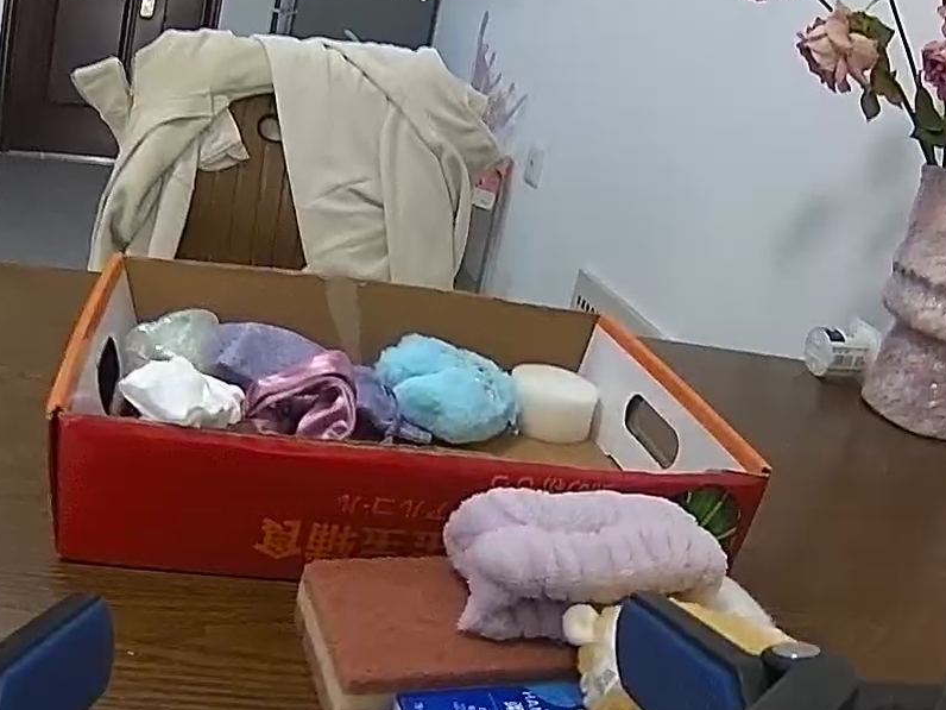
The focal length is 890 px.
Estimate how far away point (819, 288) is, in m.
0.98
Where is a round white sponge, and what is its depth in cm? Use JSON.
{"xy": [557, 402], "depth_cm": 53.4}
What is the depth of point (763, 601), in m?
0.41
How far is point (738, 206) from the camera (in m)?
1.16
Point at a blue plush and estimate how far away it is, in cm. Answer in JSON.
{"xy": [451, 390], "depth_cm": 49.9}
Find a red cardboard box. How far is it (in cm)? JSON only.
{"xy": [326, 509], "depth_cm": 35.1}
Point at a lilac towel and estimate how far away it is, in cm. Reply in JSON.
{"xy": [581, 557], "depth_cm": 29.9}
